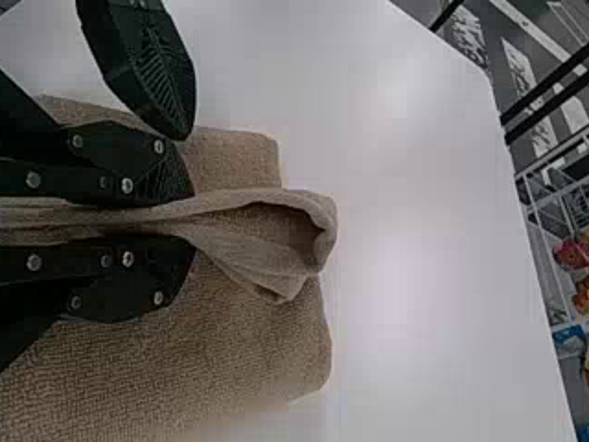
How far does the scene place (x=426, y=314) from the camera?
358 millimetres

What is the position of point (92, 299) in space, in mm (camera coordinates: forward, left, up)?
(144, 69, -27)

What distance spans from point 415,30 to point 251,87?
42.7cm

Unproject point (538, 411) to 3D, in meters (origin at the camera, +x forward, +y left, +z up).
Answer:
(0.362, -0.235, -0.184)

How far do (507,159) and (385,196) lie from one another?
313 mm

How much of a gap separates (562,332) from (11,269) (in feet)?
5.327

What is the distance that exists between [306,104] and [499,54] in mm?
4092

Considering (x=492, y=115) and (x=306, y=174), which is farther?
(x=492, y=115)

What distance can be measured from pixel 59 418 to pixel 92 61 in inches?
10.13

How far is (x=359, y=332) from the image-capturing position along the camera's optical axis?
0.315m

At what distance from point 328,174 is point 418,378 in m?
0.200

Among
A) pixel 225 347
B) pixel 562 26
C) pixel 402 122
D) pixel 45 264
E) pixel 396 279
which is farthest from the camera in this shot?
pixel 562 26

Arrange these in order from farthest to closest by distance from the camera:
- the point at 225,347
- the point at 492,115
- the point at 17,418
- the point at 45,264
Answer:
1. the point at 492,115
2. the point at 225,347
3. the point at 17,418
4. the point at 45,264

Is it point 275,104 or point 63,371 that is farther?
point 275,104

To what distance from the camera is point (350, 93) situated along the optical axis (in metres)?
0.480

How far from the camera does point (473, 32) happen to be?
3.646m

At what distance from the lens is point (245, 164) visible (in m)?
0.312

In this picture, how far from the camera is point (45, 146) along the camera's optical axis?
14.4cm

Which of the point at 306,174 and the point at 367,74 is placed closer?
the point at 306,174

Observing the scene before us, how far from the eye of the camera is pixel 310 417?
263 mm

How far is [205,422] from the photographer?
0.226 metres

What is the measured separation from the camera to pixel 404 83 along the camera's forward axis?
55.9cm

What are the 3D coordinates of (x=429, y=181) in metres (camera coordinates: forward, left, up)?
(0.466, -0.163, 0.047)
